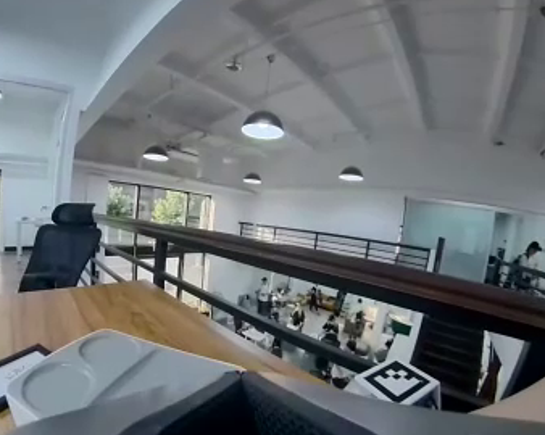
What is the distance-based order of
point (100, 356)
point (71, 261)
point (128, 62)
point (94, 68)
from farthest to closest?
point (94, 68) > point (128, 62) > point (71, 261) > point (100, 356)

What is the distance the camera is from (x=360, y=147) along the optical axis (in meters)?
6.311

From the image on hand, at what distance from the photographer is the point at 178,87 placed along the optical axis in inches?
160.35

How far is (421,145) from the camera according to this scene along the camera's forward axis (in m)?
5.598

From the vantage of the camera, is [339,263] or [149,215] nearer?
[339,263]

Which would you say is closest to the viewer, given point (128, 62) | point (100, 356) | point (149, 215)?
point (100, 356)

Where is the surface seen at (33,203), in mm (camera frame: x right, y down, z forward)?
(-4548, -467, 3432)

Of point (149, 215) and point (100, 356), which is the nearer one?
point (100, 356)

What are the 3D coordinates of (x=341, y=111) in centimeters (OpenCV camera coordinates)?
(141.5, -217.1, 492.6)

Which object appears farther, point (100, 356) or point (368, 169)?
point (368, 169)

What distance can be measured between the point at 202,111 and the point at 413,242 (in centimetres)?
596.1

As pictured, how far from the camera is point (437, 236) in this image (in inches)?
223.98

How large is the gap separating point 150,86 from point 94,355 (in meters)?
4.888

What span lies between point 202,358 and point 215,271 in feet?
23.767

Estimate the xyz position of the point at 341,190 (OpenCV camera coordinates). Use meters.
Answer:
(1.848, -0.737, 6.647)

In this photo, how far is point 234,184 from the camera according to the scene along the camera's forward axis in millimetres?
6944

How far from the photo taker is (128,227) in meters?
1.249

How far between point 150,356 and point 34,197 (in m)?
5.443

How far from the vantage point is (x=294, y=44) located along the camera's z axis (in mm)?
3308

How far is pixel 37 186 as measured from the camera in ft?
12.219

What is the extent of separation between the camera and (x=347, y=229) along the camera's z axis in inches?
257.41

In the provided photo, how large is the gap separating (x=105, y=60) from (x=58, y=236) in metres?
2.066

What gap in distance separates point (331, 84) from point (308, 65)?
2.310ft
